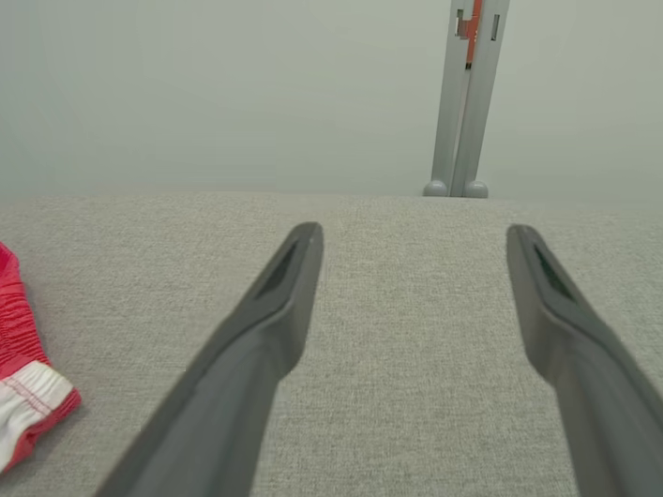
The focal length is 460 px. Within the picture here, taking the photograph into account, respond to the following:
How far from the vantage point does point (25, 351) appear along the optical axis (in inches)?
9.89

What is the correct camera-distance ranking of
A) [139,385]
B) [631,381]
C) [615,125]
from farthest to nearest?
[615,125], [139,385], [631,381]

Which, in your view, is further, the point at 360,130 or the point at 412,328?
the point at 360,130

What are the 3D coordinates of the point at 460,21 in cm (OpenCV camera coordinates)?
(18.0, -31.8, 59.8)

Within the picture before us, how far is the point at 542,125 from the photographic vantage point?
67.6 centimetres

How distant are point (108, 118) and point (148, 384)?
0.576 meters

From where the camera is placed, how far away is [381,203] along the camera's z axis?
0.410 metres

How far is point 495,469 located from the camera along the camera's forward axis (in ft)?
0.650

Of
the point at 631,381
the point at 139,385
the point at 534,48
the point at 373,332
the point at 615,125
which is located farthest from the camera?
the point at 615,125

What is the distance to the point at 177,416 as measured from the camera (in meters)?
0.066

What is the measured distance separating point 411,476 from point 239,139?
0.602 m

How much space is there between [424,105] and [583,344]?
65.1 cm

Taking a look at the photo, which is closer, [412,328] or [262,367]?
[262,367]

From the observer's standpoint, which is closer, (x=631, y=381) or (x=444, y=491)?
(x=631, y=381)

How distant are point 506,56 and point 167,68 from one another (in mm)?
485

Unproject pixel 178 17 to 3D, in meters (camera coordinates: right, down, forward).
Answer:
(-0.203, -0.310, 0.618)

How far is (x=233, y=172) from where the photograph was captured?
2.437 ft

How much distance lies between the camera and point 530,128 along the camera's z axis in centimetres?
68.1

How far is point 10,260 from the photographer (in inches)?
11.59

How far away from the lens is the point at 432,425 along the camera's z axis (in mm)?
217

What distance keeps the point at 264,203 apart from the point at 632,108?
0.613 m

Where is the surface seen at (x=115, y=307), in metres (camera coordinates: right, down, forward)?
(-0.127, 0.034, 0.294)

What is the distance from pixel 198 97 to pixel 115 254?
405 millimetres
